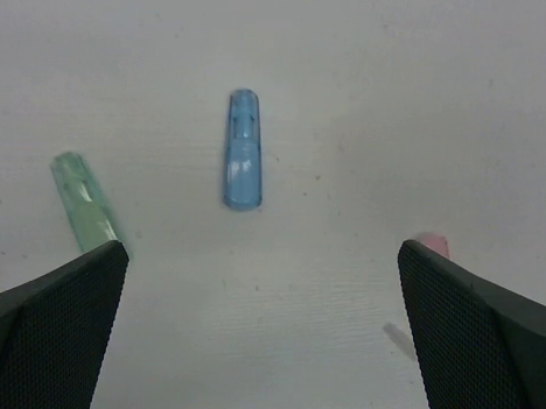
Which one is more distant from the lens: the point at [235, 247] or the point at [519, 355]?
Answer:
The point at [235, 247]
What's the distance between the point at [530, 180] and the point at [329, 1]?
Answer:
~0.220 m
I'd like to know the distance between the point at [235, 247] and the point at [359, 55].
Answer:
~0.175 m
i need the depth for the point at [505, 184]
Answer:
~0.369 m
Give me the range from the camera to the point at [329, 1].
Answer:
~0.345 m
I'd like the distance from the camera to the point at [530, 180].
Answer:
~0.373 m
